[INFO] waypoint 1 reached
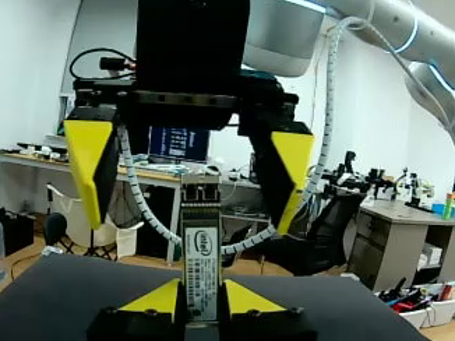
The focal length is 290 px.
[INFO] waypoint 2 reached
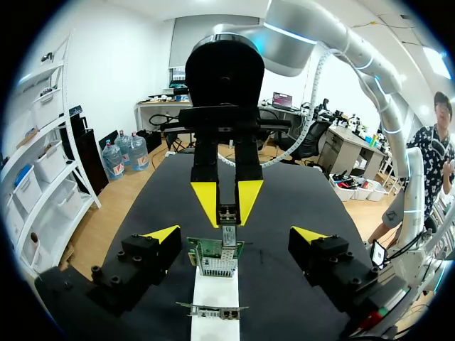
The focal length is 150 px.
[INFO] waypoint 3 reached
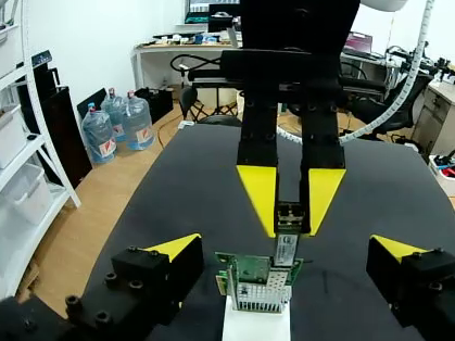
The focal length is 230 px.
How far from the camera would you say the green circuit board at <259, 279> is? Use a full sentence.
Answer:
From where the picture was taken, the green circuit board at <259, 279> is about 0.2 m away.
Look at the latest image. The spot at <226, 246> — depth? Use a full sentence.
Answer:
The distance from the camera to the spot at <226, 246> is 0.3 m.
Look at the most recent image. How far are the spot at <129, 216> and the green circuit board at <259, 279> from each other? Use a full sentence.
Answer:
The spot at <129, 216> and the green circuit board at <259, 279> sit about 0.3 m from each other.
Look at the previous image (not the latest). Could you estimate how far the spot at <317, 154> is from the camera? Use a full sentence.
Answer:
The spot at <317, 154> appears at a camera distance of 1.8 m.
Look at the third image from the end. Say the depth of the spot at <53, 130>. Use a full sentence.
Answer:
The spot at <53, 130> lies at roughly 3.0 m from the camera.
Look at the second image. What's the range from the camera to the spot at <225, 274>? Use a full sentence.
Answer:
From the lens, the spot at <225, 274> is about 0.2 m away.
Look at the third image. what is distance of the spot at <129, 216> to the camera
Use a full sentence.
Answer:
The distance between the lens and the spot at <129, 216> is 0.4 m.
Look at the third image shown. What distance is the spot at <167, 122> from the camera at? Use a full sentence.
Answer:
The camera sees the spot at <167, 122> at a depth of 2.3 m.
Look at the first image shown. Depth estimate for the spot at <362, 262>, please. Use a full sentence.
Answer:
Along the camera's viewing axis, the spot at <362, 262> is 1.8 m out.
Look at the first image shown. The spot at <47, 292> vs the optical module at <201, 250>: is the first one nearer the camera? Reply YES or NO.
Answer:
NO
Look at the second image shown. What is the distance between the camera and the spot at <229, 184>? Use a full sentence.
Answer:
The camera depth at the spot at <229, 184> is 0.5 m.
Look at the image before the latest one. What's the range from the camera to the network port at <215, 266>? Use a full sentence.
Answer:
The distance from the camera to the network port at <215, 266> comes out to 0.2 m.
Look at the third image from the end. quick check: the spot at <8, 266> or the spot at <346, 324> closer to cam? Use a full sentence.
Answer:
Looking at the spot at <8, 266> and the spot at <346, 324>, the camera sits closer to the spot at <346, 324>.
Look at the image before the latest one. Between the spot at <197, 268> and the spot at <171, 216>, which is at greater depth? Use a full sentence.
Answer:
Of the pair the spot at <197, 268> and the spot at <171, 216>, the one farther out is the spot at <171, 216>.
